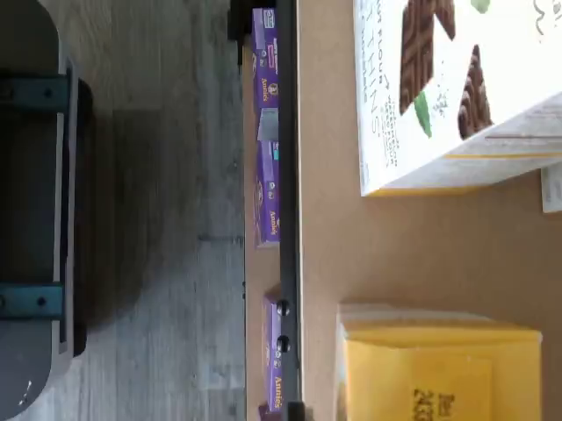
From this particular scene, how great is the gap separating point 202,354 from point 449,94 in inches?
34.81

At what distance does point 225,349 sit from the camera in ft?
3.198

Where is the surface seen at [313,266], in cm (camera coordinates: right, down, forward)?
(1.2, 2.3, 25.9)

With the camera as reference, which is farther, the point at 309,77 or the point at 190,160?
the point at 190,160

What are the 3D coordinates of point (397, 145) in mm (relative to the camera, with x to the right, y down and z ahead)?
(42, -29, 204)

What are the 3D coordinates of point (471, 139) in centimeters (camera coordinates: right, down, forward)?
(5.1, -2.3, 14.8)

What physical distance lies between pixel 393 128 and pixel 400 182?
26mm

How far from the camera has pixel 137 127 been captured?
0.999m

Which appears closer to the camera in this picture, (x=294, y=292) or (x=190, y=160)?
(x=294, y=292)

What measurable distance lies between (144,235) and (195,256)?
3.97 inches

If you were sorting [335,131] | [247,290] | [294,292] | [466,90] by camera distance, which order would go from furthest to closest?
[247,290]
[294,292]
[335,131]
[466,90]

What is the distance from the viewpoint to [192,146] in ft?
3.308

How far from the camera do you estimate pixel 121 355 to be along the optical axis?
95.2cm

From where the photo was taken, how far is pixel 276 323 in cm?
70.3

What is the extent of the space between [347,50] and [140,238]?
0.778 metres

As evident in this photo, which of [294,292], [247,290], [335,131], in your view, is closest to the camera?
[335,131]

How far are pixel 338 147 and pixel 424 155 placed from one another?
0.297 feet

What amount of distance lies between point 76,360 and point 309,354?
0.810 m

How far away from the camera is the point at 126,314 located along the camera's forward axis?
961 millimetres

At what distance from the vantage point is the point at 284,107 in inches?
12.38

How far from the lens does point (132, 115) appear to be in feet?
3.281

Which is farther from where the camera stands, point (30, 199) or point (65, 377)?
point (65, 377)

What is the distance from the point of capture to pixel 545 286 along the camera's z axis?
27.2cm
